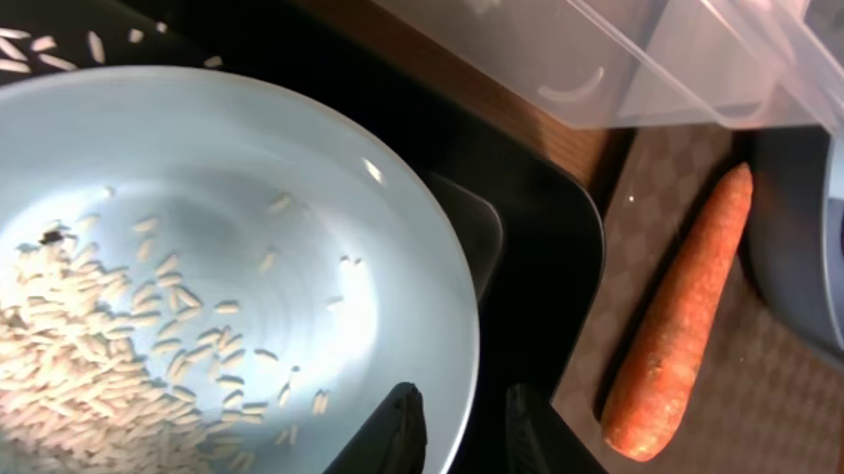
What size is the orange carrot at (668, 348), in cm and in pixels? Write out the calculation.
Actual size ≈ 13.4 cm
Edges: (624, 455), (746, 164)
Apparent size = √((746 - 624)² + (455 - 164)²) = 316 px
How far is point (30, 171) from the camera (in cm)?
10.0
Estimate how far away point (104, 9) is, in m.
0.113
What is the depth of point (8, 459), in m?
0.109
